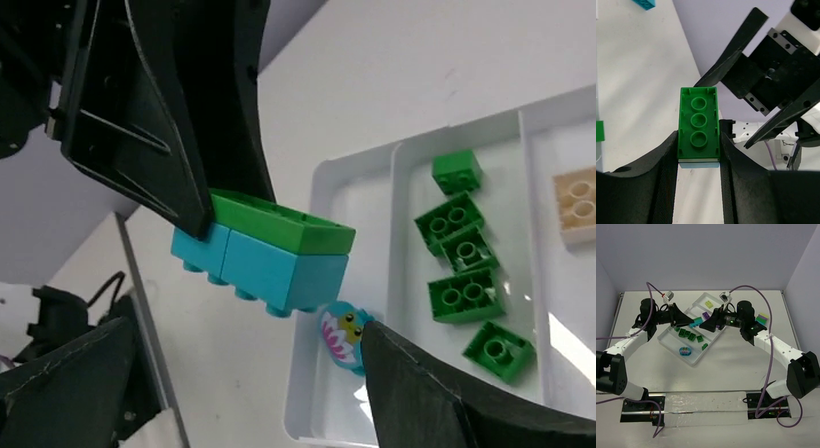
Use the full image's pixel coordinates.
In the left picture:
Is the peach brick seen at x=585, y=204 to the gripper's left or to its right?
Confirmed: right.
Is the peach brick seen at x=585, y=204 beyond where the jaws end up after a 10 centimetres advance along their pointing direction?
Yep.
